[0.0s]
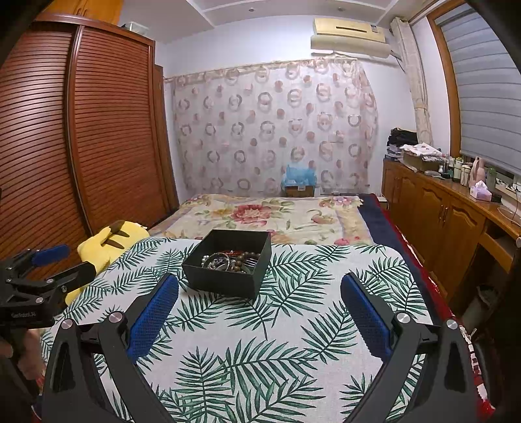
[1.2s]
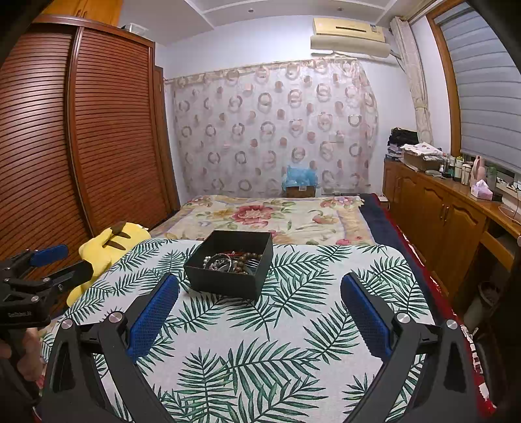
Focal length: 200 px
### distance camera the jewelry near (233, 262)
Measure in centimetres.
about 36 centimetres

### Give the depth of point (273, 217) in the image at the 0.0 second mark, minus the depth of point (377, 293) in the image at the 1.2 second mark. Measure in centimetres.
99 centimetres

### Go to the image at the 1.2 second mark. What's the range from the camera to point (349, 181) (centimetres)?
about 204 centimetres

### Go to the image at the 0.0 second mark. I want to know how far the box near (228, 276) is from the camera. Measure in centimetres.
about 30 centimetres

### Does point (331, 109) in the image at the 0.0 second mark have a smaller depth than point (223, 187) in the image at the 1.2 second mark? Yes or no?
yes

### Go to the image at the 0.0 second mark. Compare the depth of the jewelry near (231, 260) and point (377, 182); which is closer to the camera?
the jewelry near (231, 260)

